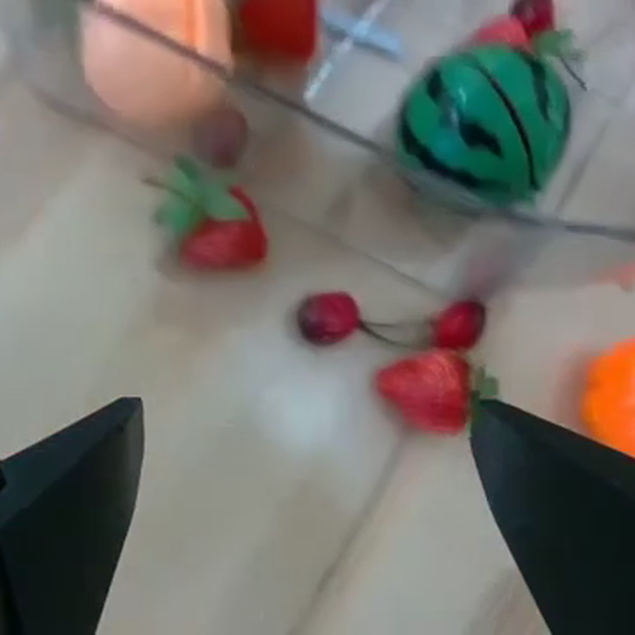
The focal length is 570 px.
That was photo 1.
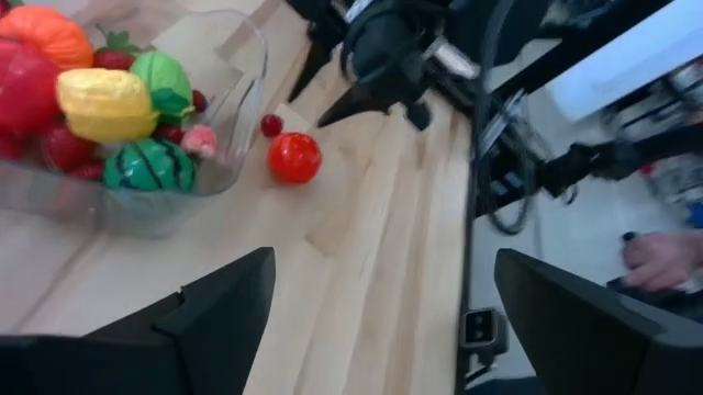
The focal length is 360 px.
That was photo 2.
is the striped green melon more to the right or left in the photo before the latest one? right
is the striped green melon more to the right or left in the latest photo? left
